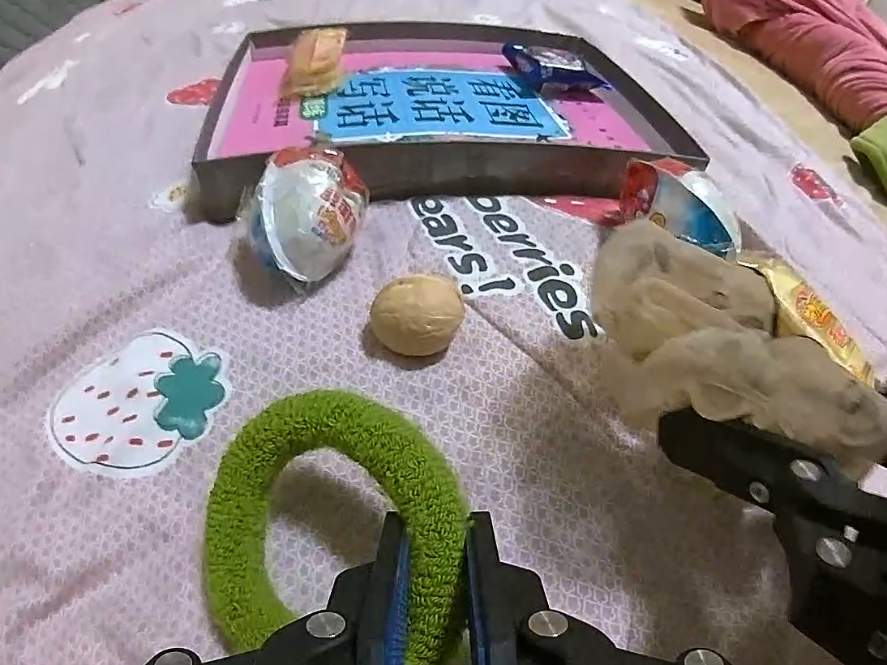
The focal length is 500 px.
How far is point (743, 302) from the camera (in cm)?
11.6
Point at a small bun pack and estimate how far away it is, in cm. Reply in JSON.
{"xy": [314, 55], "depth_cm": 29.6}
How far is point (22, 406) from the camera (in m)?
0.152
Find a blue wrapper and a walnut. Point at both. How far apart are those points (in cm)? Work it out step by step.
Blue wrapper: at (552, 66), depth: about 32.0 cm
Walnut: at (416, 315), depth: about 17.4 cm
Gap in the image plane: about 24.7 cm
Depth gap = 32.0 - 17.4 = 14.6 cm
Total distance = sqrt(gap in the image plane^2 + depth gap^2) = sqrt(24.7^2 + 14.6^2) = 28.7 cm
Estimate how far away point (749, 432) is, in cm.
10.9
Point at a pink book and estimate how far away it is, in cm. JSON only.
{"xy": [443, 106], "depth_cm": 30.5}
